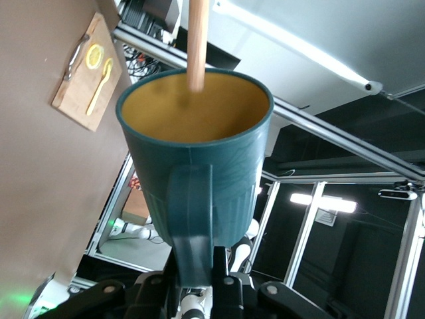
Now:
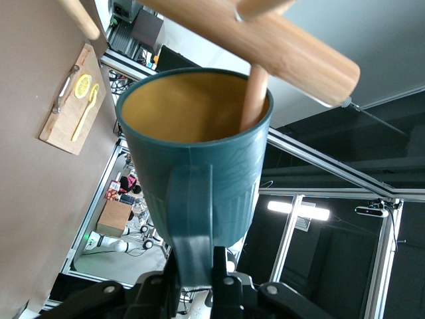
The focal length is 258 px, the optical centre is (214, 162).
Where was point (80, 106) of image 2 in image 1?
[93, 78]
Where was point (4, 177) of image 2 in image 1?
[17, 138]
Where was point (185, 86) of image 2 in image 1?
moved
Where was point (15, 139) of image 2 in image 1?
[26, 100]
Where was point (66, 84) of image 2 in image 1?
[76, 51]
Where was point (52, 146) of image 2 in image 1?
[65, 116]
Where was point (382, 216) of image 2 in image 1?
[408, 198]
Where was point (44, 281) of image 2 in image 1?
[69, 257]
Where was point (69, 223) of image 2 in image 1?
[91, 204]
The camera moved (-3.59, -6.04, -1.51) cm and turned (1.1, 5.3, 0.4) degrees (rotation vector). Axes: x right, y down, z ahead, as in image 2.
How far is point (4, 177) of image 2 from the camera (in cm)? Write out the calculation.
Same point in image 1: (17, 138)
Lens distortion: small
Without the rotation = (17, 138) rotated by (-1.1, -5.3, -0.4) degrees = (-24, 143)
Shift in y = 143 - 177 = -34 px
Pixels from centre = 143 - 162 = -19 px
Depth = (focal length · move down - pixels from centre · move ahead) / shift = (258 · (-6.04) - (-19) · (-1.51)) / (-34) = (-1558.32 - 28.69) / (-34) = -1587.01 / (-34) = 46.7 cm
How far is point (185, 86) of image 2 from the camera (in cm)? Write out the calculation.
Same point in image 1: it moved, so can't triangulate
Estimated depth ≈ 16.0 cm
